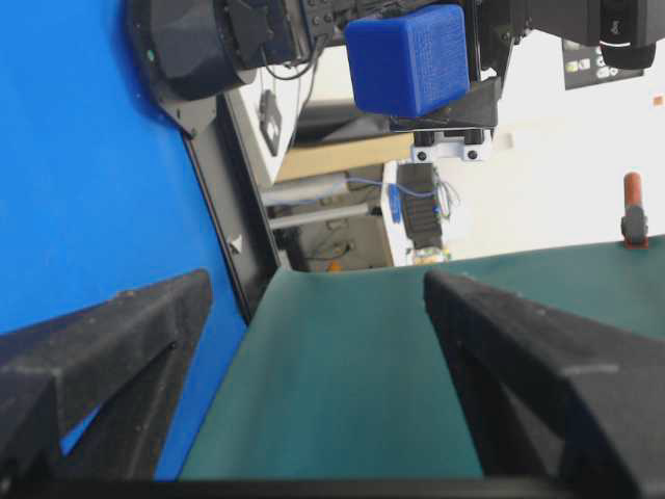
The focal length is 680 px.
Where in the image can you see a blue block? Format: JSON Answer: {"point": [407, 57]}
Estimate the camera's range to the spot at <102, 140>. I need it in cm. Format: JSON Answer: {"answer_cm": 61.4}
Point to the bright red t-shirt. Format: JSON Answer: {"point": null}
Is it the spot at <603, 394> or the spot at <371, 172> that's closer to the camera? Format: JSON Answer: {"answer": "spot at <603, 394>"}
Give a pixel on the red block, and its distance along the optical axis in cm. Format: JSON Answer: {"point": null, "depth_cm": null}
